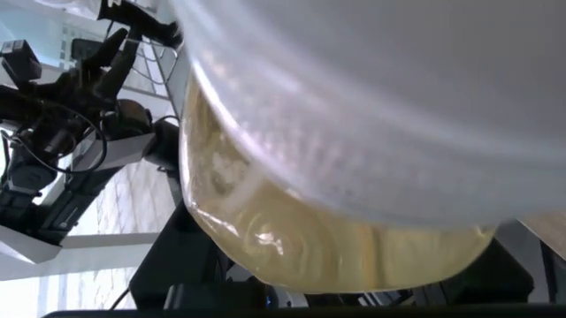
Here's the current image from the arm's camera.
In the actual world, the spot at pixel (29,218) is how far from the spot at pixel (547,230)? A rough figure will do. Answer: Measured in 3D, the distance from the spot at pixel (29,218) to the spot at pixel (547,230) is 71 cm.
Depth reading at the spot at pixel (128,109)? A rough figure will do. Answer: Looking through the camera, the spot at pixel (128,109) is about 49 cm away.
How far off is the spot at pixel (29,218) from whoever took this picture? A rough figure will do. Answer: The z-distance from the camera to the spot at pixel (29,218) is 48 cm.
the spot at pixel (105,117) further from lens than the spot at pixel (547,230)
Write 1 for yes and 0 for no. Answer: 1
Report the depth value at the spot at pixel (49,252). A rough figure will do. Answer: The camera sees the spot at pixel (49,252) at a depth of 50 cm.
